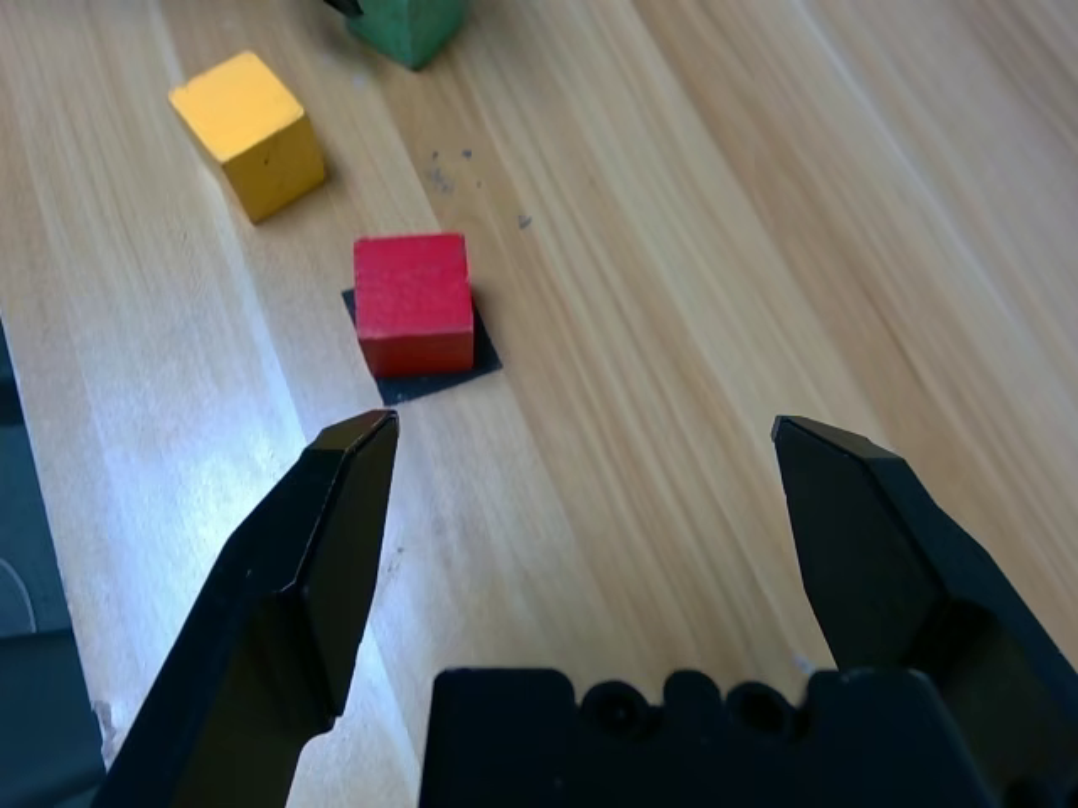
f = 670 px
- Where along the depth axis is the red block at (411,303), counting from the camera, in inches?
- 9.0 inches
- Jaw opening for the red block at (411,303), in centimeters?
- 4.0 centimeters
